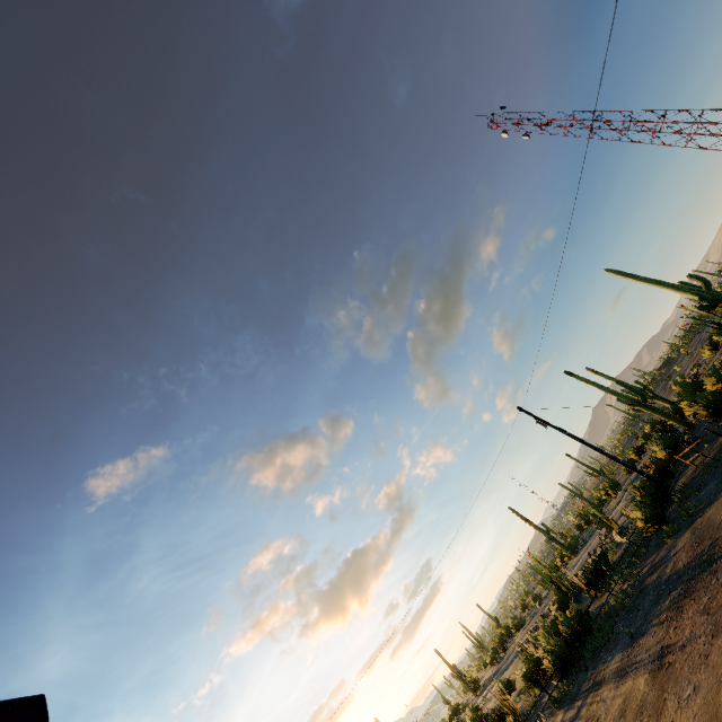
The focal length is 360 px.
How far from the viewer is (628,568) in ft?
62.3

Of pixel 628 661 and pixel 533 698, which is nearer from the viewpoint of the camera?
pixel 628 661

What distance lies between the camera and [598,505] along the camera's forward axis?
64.9 metres

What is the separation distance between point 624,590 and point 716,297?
17.8 meters

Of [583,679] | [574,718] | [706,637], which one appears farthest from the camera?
[583,679]

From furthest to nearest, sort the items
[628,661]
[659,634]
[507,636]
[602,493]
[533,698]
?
[507,636]
[602,493]
[533,698]
[628,661]
[659,634]

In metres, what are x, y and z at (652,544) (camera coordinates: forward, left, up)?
(17.83, -14.40, -9.05)

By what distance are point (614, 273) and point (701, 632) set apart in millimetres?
23007

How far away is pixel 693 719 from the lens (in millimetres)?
6797

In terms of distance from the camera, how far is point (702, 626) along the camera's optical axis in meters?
8.54

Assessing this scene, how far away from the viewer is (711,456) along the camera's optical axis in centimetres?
1764

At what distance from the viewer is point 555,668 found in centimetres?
1669

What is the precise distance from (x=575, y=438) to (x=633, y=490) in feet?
12.6

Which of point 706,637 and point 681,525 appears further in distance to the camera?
point 681,525

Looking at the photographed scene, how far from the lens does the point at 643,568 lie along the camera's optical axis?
16.8 meters

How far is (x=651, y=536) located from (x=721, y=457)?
575cm

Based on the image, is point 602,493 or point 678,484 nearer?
point 678,484

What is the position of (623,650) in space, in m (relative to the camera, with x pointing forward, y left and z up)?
(12.71, -9.24, -10.19)

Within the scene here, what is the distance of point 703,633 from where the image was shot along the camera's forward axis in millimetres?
8336

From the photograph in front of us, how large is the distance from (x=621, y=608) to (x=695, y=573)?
6.05 m

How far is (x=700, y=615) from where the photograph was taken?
908 centimetres

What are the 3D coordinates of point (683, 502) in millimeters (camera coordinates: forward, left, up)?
(17250, -15390, -6765)

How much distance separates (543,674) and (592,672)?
851 cm
